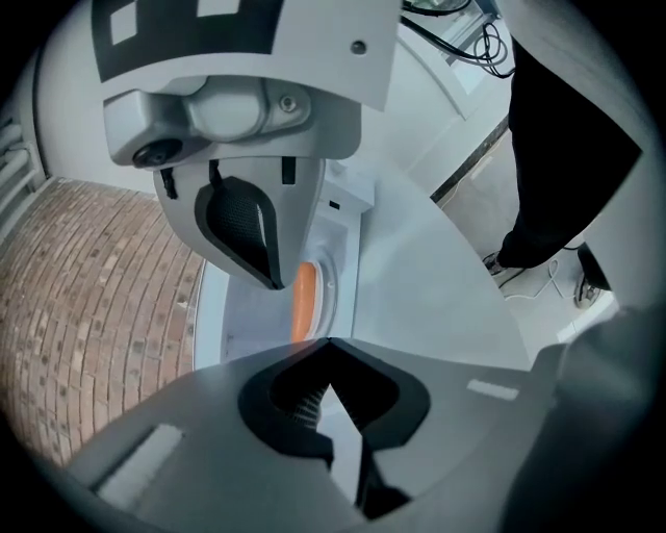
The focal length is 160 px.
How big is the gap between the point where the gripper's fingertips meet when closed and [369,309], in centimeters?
14.9

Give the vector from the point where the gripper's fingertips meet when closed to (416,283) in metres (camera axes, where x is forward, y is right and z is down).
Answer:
(0.085, 0.104, -0.030)

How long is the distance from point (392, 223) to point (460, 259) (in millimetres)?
123

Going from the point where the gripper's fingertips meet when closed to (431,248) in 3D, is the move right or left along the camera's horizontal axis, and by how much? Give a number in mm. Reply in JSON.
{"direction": "right", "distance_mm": 122}

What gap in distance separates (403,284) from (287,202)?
0.624ft

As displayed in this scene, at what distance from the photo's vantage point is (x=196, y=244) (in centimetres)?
9.2

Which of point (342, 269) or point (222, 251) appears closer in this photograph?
point (222, 251)

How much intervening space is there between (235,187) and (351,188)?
221 millimetres

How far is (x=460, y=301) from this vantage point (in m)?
0.14

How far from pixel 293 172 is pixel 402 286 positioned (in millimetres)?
199

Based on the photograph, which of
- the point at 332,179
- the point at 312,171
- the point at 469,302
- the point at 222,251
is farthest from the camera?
the point at 332,179

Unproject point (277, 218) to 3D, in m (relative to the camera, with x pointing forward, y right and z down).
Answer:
(0.085, -0.032, -0.027)

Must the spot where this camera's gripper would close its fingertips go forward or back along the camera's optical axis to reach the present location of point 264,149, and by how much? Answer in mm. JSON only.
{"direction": "back", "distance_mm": 52}

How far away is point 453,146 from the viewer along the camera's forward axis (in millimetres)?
368

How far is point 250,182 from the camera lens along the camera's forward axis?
68 millimetres

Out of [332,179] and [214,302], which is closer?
[214,302]

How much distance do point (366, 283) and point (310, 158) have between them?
22.7 cm

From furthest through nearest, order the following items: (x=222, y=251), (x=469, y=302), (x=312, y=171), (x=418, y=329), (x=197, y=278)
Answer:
(x=197, y=278)
(x=418, y=329)
(x=469, y=302)
(x=222, y=251)
(x=312, y=171)

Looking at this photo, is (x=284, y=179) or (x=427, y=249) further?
(x=427, y=249)

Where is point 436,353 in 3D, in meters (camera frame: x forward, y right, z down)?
(0.150, 0.121, 0.102)

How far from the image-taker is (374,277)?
0.26 m

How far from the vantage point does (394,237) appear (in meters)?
0.24

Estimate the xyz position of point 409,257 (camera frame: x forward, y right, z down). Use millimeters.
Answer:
(212, 110, -12)

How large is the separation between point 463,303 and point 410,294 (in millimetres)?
69

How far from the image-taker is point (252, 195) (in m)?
0.07

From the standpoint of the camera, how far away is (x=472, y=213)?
64.3 cm

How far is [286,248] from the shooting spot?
3.95 inches
